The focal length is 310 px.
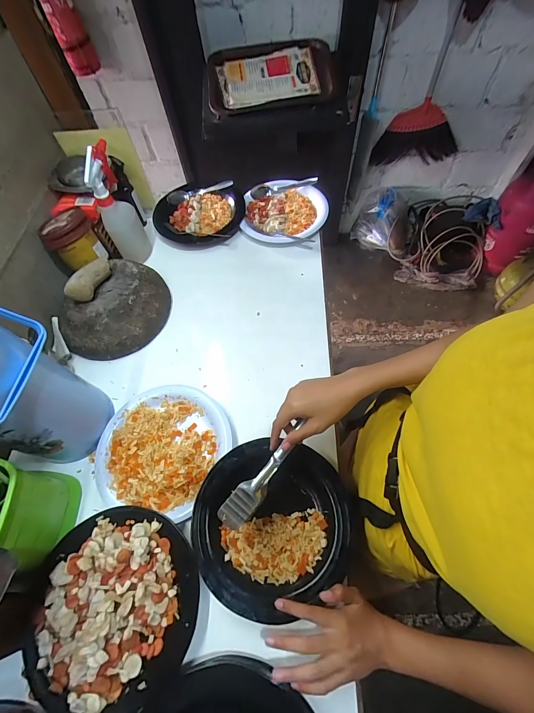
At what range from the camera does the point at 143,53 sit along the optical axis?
1.094 m

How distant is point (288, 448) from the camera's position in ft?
1.376

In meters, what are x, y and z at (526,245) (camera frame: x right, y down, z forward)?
(1.272, -0.544, 1.529)

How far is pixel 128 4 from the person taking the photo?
0.976m

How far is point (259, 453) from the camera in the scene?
0.491 m

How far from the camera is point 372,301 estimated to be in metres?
1.678

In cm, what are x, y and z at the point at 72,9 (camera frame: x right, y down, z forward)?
(-62.2, -110.8, 99.5)

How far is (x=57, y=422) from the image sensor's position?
457 mm

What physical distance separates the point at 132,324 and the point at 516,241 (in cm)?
182.4

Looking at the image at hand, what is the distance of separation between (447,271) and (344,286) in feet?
1.793

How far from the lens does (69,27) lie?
1022 mm

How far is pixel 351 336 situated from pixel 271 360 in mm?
1090

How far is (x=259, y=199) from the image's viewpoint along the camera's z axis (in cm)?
78.3

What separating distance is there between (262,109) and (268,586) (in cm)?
119.4

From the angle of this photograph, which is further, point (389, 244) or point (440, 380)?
point (389, 244)

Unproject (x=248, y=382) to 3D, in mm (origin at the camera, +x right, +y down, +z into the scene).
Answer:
(-34, 48, 581)

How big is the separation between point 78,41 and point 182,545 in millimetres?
1578

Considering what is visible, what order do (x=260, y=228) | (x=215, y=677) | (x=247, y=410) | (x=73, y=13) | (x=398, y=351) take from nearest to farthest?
(x=215, y=677), (x=247, y=410), (x=260, y=228), (x=73, y=13), (x=398, y=351)

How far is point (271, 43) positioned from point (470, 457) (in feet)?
4.218

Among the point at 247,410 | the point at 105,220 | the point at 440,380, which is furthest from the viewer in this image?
the point at 105,220

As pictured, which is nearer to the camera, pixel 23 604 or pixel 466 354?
pixel 466 354

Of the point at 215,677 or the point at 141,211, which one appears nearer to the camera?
the point at 215,677

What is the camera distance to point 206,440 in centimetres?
52.5
